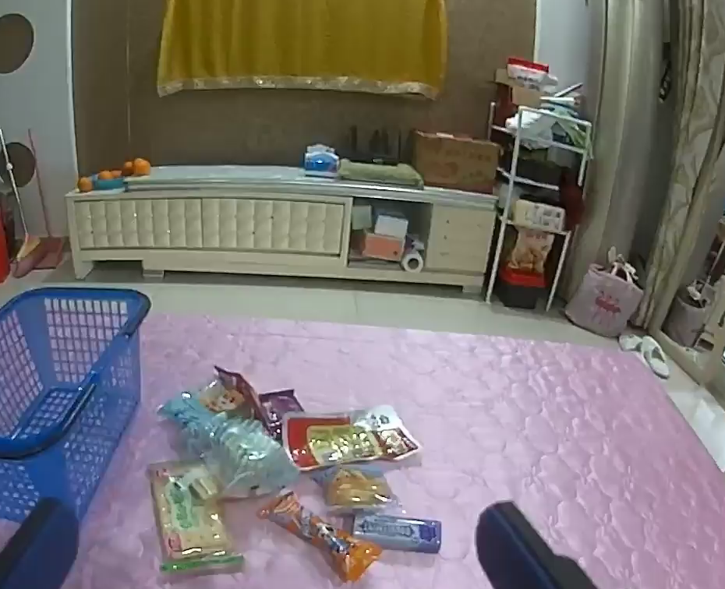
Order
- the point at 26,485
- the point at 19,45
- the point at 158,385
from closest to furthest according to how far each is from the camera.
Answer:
1. the point at 26,485
2. the point at 158,385
3. the point at 19,45

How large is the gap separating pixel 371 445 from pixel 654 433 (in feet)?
1.39

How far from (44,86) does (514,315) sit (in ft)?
7.61

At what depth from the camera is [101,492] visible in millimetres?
371

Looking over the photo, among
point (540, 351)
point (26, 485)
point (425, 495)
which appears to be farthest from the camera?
point (540, 351)

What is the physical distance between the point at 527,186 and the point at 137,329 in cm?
171.3

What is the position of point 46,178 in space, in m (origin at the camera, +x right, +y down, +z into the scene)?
(-1.466, -0.621, 1.880)

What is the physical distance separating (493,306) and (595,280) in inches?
18.21

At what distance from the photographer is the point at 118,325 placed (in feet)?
1.60

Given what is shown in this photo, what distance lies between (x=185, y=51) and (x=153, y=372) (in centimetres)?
168.1

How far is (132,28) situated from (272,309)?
1431 mm

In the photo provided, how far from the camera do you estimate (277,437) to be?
18.82 inches

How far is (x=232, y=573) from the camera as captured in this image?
32.5cm

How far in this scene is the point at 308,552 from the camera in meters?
0.36

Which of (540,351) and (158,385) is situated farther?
(540,351)

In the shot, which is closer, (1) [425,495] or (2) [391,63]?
(1) [425,495]

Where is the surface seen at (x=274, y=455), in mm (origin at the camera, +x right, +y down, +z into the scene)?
(-75, 139, 391)

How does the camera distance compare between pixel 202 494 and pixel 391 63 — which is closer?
pixel 202 494

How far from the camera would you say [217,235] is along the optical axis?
179.9 centimetres

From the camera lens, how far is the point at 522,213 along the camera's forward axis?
1.82m

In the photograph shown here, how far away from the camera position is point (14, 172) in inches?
71.53

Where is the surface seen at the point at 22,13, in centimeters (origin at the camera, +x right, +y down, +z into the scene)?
(-146.9, -142.3, 153.2)

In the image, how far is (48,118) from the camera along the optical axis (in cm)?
177.2
